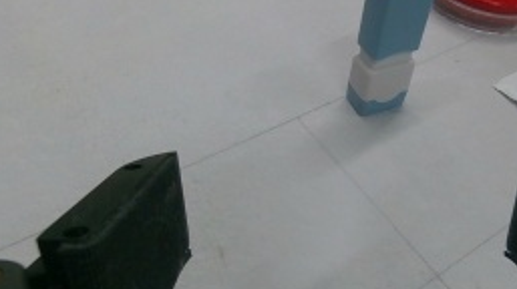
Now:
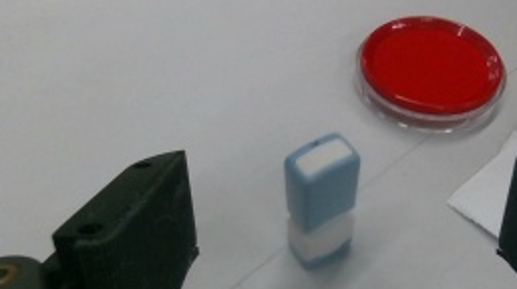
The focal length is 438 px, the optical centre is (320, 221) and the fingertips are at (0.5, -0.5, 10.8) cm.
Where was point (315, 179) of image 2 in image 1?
out of view
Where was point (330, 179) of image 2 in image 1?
out of view
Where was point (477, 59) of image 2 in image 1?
out of view
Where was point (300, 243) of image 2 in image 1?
[362, 79]
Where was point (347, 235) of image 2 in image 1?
[403, 86]
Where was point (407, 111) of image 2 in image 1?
[466, 6]
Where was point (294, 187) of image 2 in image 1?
out of view
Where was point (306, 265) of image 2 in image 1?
[362, 111]
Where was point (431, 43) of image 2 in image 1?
out of view
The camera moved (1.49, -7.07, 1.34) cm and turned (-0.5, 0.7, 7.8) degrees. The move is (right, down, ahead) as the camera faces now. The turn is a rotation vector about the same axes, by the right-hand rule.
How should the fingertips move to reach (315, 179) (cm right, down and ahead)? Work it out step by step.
In image 1: out of view, so can't triangulate
Estimated depth ≈ 13.6 cm
Right of the camera = (x - centre x) · depth / focal length = (315 - 320) · 13.6 / 438 = -0.2 cm
Down from the camera = (y - centre y) · depth / focal length = (179 - 221) · 13.6 / 438 = -1.3 cm
From the fingertips = (right, down, depth) - fingertips = (-0.2, -1.3, 13.6) - (0.5, -0.5, 10.8) = (-0.7, -0.8, 2.8) cm
Is that point where the fingertips would close? no
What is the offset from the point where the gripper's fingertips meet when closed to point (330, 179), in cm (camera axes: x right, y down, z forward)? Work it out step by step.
In image 1: out of view, so can't triangulate
Estimated depth ≈ 14.0 cm
Right of the camera = (x - centre x) · depth / focal length = (330 - 320) · 14.0 / 438 = 0.3 cm
Down from the camera = (y - centre y) · depth / focal length = (179 - 221) · 14.0 / 438 = -1.3 cm
From the fingertips = (right, down, depth) - fingertips = (0.3, -1.3, 14.0) - (0.5, -0.5, 10.8) = (-0.2, -0.8, 3.2) cm
Is that point where the fingertips would close? no
